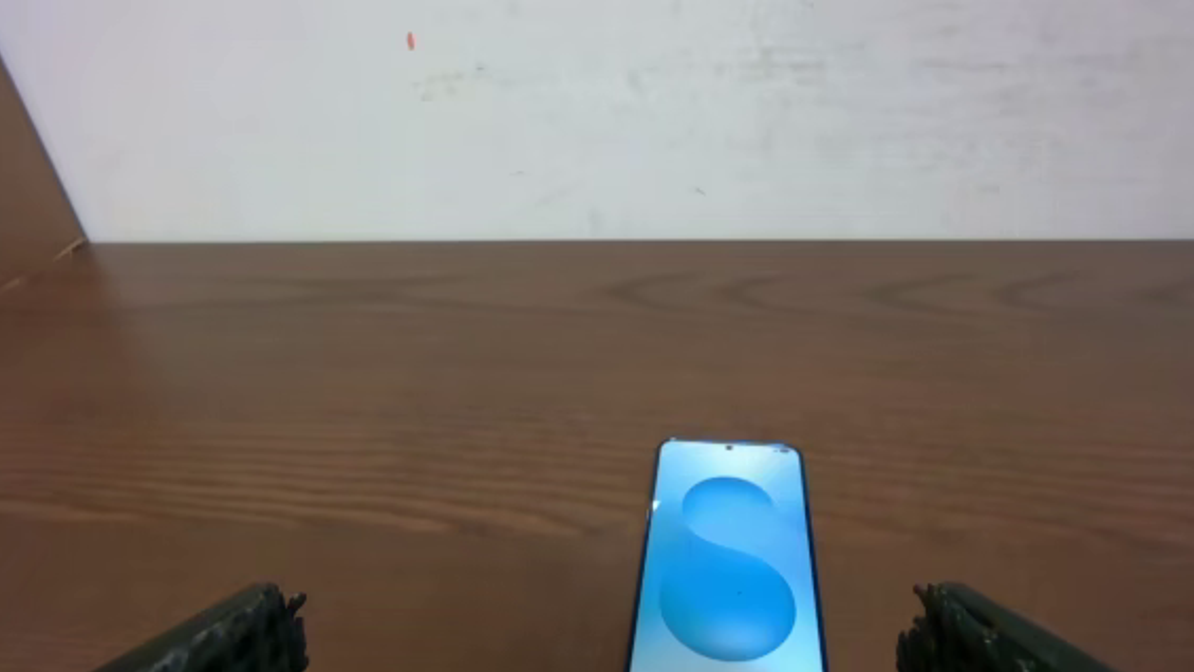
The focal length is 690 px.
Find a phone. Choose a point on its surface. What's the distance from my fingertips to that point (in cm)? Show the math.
Where the fingertips would meet: at (592, 624), depth ~ 9.5 cm
Phone: at (728, 654), depth ~ 26.0 cm
Forward = object depth - fingertip depth = 26.0 - 9.5 = 16.5 cm
Right of the fingertips ~ 5.0 cm
Down from the fingertips ~ 7.0 cm
Total distance = sqrt(forward**2 + right**2 + down**2) = sqrt(16.5**2 + 5.0**2 + 7.0**2) = 18.6 cm
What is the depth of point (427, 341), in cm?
47.7
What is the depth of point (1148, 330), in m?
0.459
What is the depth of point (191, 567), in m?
0.314
